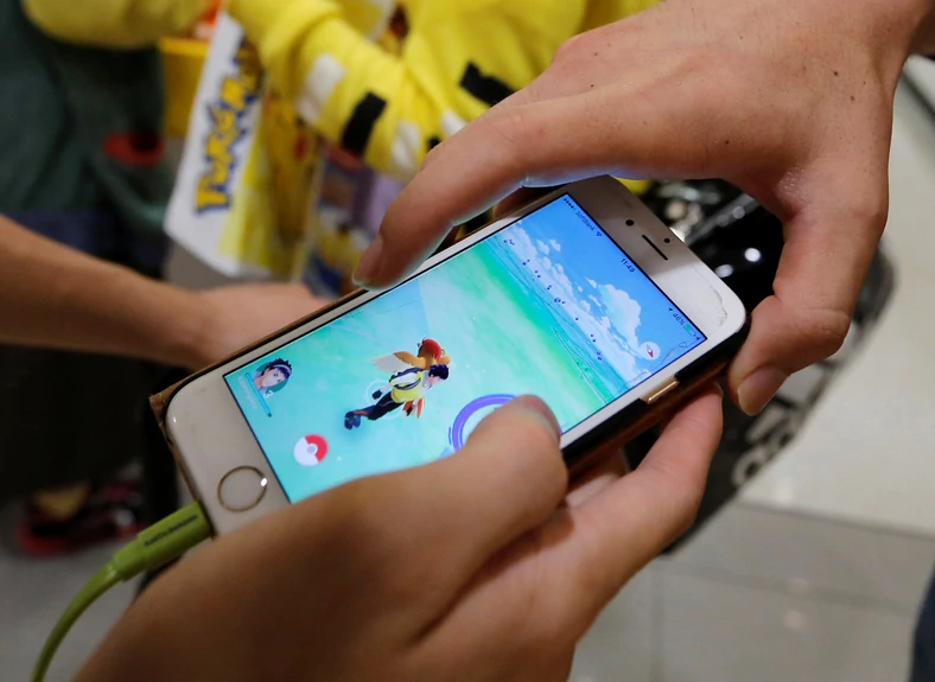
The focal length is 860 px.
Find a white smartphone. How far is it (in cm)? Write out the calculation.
Pixel: (459, 352)
Edge pixels: (179, 457), (706, 267)
Size in pixels = sqrt((706 - 179)^2 + (457 - 267)^2) = 560 px
Physical size ≈ 13.8 cm
Depth = focal length * physical size / size in pixels = 860 * 13.8 / 560 = 21.2 cm
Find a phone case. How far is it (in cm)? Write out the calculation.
Pixel: (582, 446)
Edge pixels: (150, 399), (710, 384)
Size in pixels = sqrt((710 - 150)^2 + (399 - 384)^2) = 560 px
Physical size ≈ 13.2 cm
Depth = focal length * physical size / size in pixels = 860 * 13.2 / 560 = 20.3 cm
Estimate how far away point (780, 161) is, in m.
0.208
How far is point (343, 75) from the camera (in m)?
0.281
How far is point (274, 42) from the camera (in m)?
0.284
